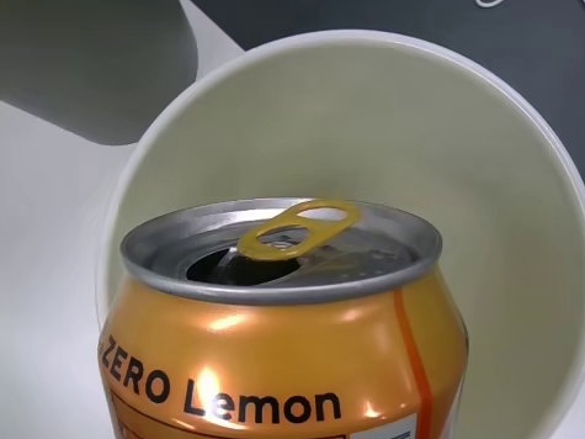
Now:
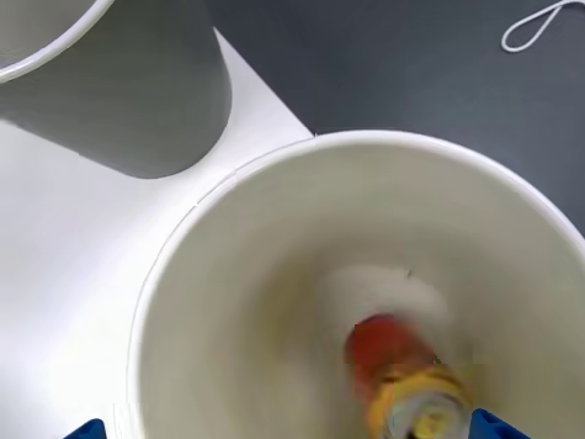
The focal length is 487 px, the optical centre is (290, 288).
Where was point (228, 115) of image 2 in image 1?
[195, 74]
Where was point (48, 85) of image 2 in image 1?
out of view
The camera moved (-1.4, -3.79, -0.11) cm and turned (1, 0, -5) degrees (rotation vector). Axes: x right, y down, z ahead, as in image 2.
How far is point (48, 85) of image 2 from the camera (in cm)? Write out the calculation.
Match in image 1: out of view, so can't triangulate
Depth by eye: about 26.9 cm
